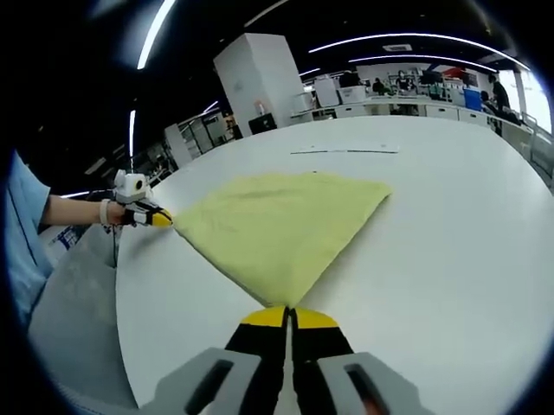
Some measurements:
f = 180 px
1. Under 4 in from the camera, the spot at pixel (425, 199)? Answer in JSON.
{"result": false}
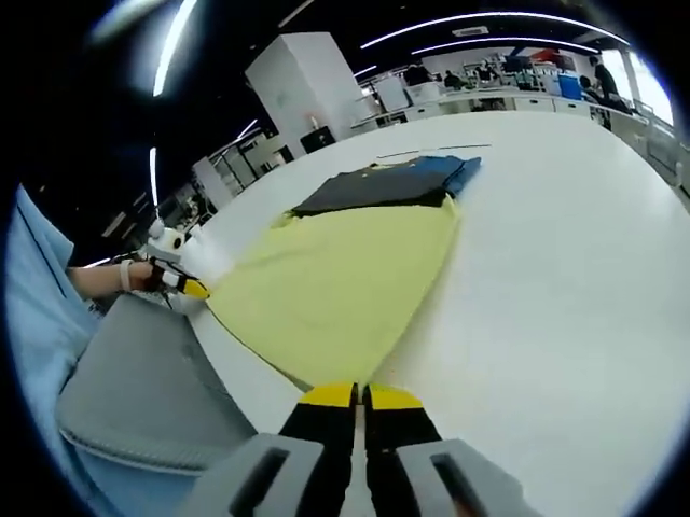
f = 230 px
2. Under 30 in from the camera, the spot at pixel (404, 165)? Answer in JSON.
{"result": true}
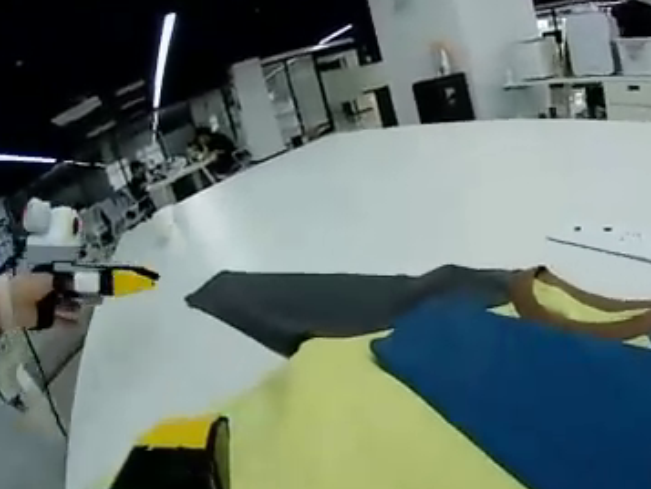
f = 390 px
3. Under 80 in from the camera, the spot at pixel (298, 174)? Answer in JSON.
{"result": true}
